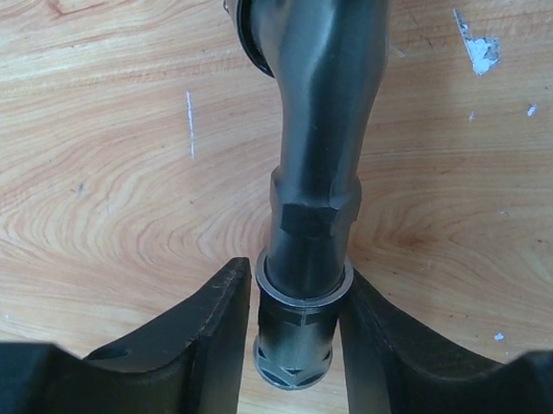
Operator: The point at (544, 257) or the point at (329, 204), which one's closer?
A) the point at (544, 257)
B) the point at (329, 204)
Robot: B
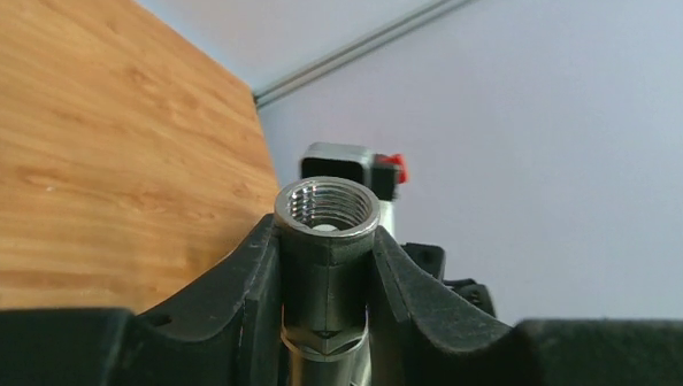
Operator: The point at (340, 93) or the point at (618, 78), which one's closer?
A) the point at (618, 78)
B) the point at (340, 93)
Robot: A
